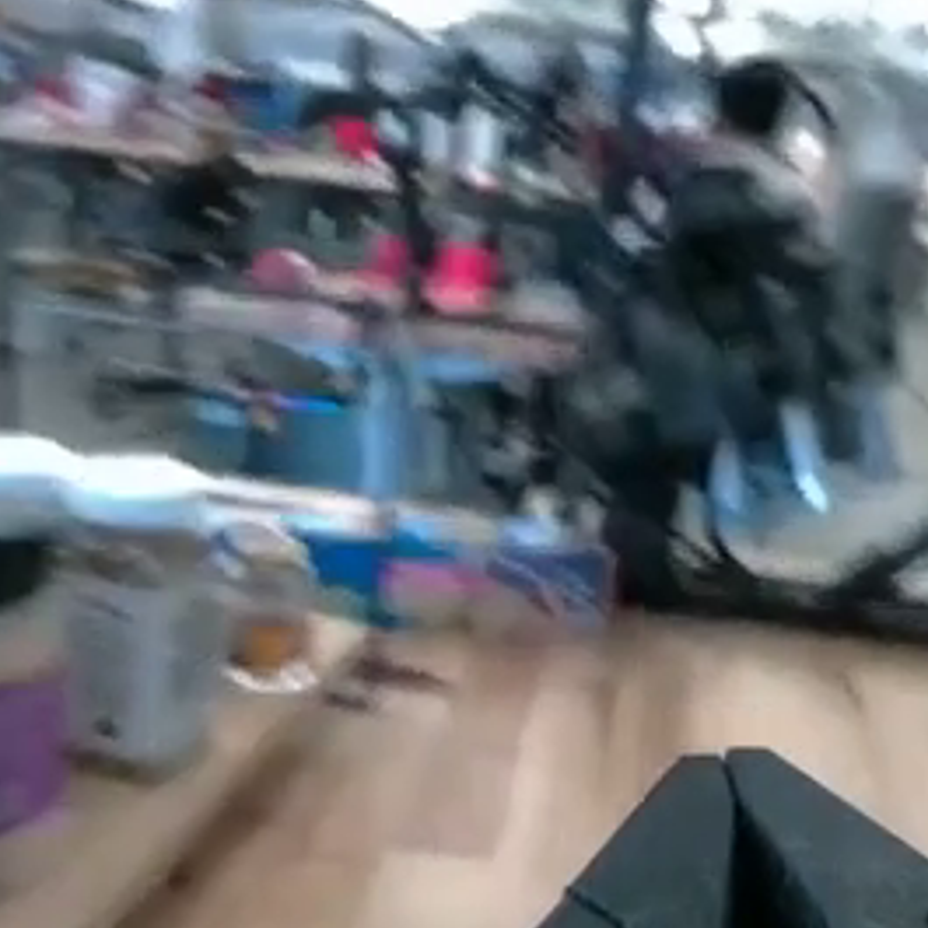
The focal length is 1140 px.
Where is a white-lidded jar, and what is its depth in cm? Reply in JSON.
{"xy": [145, 614], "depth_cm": 38.5}
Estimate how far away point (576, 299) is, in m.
0.594
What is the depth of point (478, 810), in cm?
47.9
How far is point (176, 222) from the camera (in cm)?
323.1
